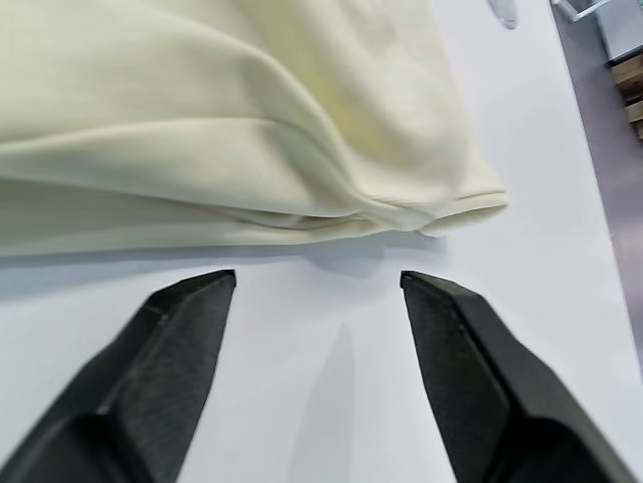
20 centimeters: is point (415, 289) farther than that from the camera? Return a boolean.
false
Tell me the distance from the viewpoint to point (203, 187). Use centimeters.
around 8.9 centimeters
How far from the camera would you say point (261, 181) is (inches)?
around 3.9 inches
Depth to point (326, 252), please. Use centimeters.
around 11.2 centimeters
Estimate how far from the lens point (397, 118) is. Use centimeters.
around 11.4 centimeters
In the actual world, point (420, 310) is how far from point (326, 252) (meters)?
around 0.039 meters
